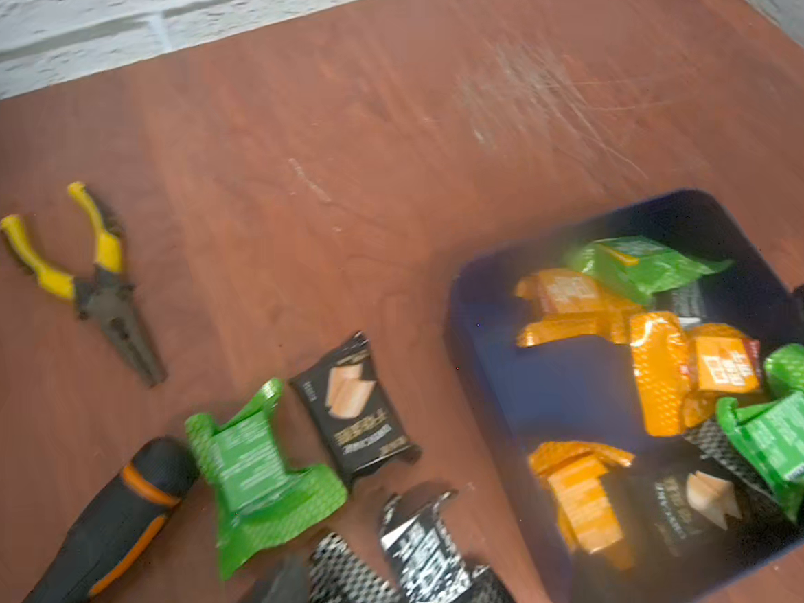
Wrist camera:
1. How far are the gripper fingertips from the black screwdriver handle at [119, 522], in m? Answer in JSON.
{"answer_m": 0.205}
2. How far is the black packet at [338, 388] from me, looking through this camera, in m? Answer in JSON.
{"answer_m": 0.276}
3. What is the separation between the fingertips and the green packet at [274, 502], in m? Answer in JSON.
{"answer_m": 0.177}
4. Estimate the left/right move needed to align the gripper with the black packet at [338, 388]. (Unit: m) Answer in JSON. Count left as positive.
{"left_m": 0.061}
